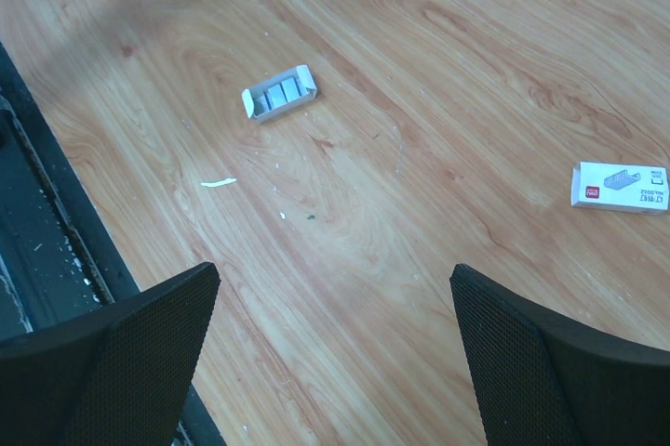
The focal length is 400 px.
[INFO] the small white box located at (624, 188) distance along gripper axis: 110mm
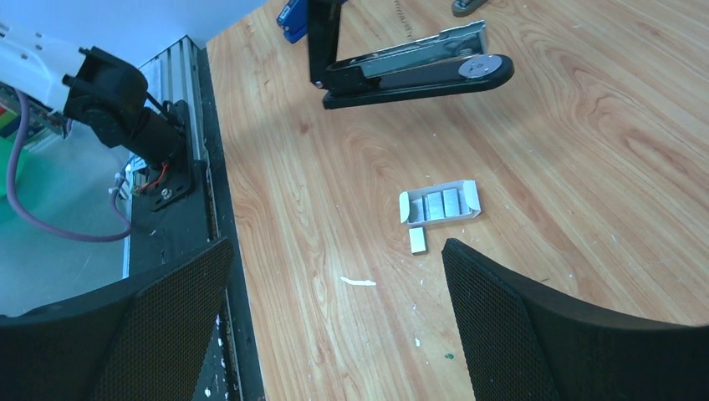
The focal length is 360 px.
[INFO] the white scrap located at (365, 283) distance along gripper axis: 64mm
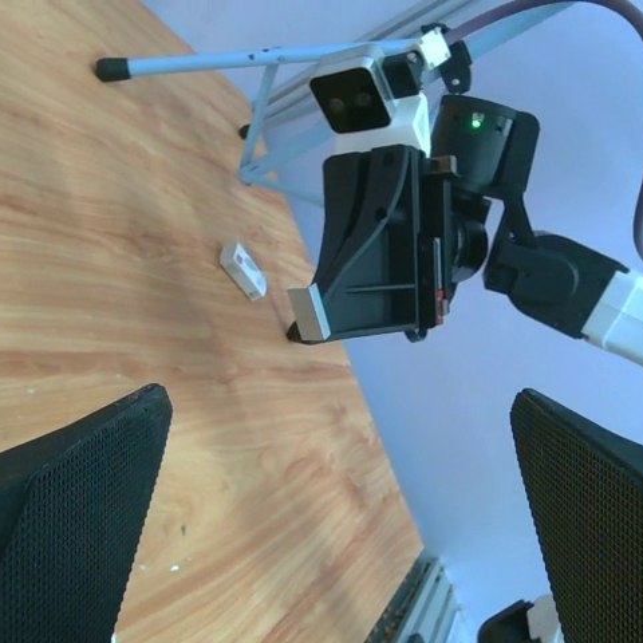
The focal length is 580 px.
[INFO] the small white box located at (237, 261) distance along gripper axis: 325mm
